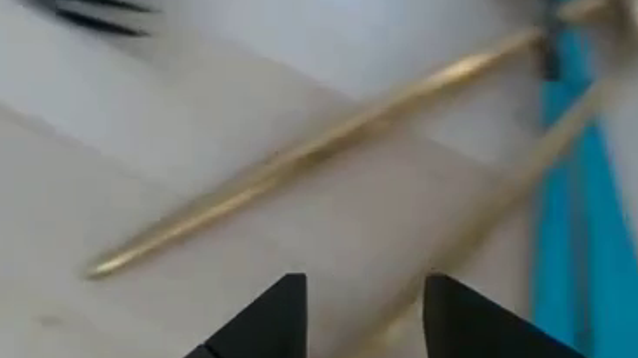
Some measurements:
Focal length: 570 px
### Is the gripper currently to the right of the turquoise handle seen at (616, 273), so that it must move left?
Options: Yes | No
No

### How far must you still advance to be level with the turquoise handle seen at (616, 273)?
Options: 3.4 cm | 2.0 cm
3.4 cm

